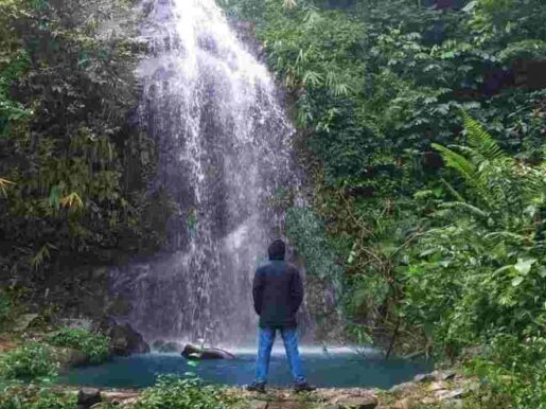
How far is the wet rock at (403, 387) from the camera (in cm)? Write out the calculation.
Edge pixels: (388, 390), (415, 383)
Actual size: about 26.0 cm
Size in pixels = sqrt((415 - 388)^2 + (390 - 383)^2) = 28 px
Focal length: about 690 px
Distance = focal length * actual size / size in pixels = 690 * 26.0 / 28 = 640.7 cm
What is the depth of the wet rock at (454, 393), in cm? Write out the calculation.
Edge pixels: (438, 396), (466, 391)
Actual size: about 23.2 cm
Size in pixels = sqrt((466 - 438)^2 + (396 - 391)^2) = 28 px
Distance = focal length * actual size / size in pixels = 690 * 23.2 / 28 = 571.7 cm
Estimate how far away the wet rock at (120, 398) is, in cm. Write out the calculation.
Edge pixels: (101, 397), (137, 397)
Actual size: about 32.6 cm
Size in pixels = 137 - 101 = 36 px
Distance = focal length * actual size / size in pixels = 690 * 32.6 / 36 = 624.8 cm
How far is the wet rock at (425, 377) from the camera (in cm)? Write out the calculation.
Edge pixels: (412, 380), (435, 377)
Actual size: about 22.4 cm
Size in pixels = sqrt((435 - 412)^2 + (380 - 377)^2) = 23 px
Distance = focal length * actual size / size in pixels = 690 * 22.4 / 23 = 672.0 cm
